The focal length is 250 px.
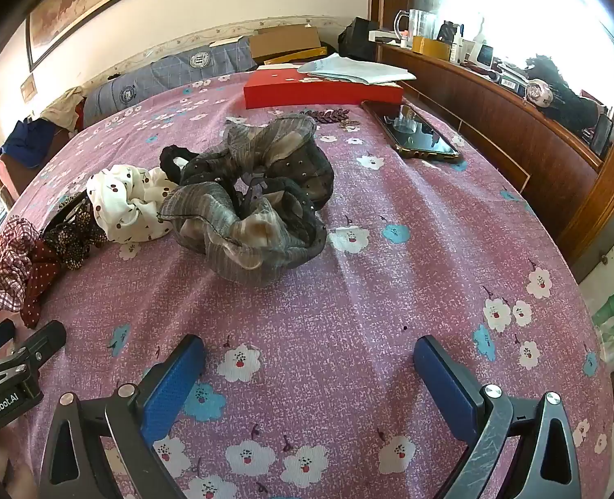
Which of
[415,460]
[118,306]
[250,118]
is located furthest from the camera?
[250,118]

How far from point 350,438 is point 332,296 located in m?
0.072

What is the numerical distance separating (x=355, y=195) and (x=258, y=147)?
82 mm

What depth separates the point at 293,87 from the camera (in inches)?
11.81

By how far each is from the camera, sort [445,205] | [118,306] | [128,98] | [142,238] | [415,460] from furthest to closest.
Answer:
[128,98] → [445,205] → [142,238] → [118,306] → [415,460]

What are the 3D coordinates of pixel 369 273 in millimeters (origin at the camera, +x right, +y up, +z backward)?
(35, -13, -137)

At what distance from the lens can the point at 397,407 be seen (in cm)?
9.0

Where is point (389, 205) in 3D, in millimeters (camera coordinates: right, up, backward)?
(59, 32, -173)

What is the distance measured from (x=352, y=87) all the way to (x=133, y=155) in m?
0.316

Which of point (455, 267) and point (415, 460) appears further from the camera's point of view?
point (455, 267)

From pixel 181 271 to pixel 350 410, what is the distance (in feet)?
0.394

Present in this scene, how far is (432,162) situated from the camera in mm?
219

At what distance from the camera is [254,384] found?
3.89 inches

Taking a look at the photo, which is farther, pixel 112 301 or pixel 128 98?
pixel 128 98

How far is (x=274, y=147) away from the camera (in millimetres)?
128

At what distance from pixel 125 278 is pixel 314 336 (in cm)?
12.9

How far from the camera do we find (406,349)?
0.108m

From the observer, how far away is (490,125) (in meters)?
0.329

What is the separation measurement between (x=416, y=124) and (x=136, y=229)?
1.030 ft

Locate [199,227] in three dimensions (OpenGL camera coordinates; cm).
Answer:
(-4.8, 1.0, -10.4)

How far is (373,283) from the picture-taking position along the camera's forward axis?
0.132 meters

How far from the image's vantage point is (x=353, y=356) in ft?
0.351

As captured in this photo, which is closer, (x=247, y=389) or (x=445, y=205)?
(x=247, y=389)
